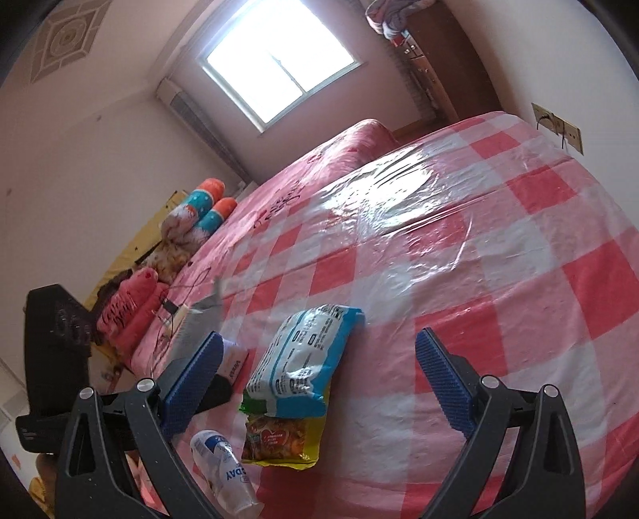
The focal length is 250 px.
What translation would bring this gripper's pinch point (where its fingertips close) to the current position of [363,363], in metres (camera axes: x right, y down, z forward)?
(0.028, 0.032, 0.030)

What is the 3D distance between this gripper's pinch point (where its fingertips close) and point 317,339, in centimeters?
3.3

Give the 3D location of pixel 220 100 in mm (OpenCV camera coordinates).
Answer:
(-1205, -1955, 2274)

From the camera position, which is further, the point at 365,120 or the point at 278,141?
the point at 278,141

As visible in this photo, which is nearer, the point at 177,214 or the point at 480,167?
the point at 480,167

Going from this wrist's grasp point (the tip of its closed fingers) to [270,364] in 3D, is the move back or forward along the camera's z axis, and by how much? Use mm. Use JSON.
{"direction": "forward", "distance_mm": 23}

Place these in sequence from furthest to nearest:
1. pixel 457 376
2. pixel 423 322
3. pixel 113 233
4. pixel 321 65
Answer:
pixel 321 65 > pixel 113 233 > pixel 423 322 > pixel 457 376

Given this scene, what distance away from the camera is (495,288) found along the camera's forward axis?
0.129 metres

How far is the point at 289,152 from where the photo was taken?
260.4 centimetres

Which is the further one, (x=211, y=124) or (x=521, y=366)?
(x=211, y=124)

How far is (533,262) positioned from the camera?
0.384ft

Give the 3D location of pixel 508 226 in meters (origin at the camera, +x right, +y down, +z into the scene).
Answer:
(0.143, -0.029, 0.148)

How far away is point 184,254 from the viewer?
1.837 m

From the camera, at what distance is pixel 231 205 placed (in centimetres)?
209.9

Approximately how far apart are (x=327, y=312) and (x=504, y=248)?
14.0cm

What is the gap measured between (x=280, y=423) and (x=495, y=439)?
12.5 cm

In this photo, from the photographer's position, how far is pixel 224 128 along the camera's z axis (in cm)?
254.0

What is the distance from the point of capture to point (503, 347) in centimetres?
10.3

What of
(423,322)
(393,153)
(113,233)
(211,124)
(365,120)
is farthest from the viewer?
(211,124)

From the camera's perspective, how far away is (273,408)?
0.133m

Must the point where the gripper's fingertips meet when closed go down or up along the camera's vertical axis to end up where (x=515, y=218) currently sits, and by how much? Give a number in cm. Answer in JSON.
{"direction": "up", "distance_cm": 7.3}

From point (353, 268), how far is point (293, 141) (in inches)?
105.06

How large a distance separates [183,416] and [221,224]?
83.55 inches

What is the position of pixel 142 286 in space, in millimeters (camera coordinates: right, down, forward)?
(-1259, 157, 1389)

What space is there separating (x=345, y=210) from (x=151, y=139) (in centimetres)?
310.4

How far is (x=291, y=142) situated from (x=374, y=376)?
2792 millimetres

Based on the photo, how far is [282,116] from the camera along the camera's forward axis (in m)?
2.319
